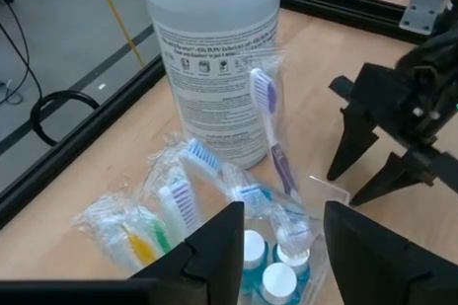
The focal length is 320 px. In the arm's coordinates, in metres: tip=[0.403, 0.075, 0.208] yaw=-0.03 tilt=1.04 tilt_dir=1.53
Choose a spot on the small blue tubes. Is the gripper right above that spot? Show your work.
Small blue tubes: at (277, 287)
Spot straight below the gripper: below the image
Error right in the image ~ 0.007 m
Error up in the image ~ 0.009 m
Image right, in the arm's axes = (cos(yaw), sin(yaw)) = (cos(-0.03), sin(-0.03)) = (1.000, -0.030)
Image up, in the arm's axes = (-sin(yaw), cos(yaw)) = (0.030, 1.000)
Move = error right * image right + error up * image up = 0.007 * (1.000, -0.030) + 0.009 * (0.030, 1.000) = (0.007, 0.009) m
New position = tip + move = (0.403, 0.075) + (0.007, 0.009) = (0.410, 0.084) m
Length of the move = sqrt(0.007**2 + 0.009**2) = 0.011 m
Lined up (within 0.02 m)? 0.011 < 0.02, so yes
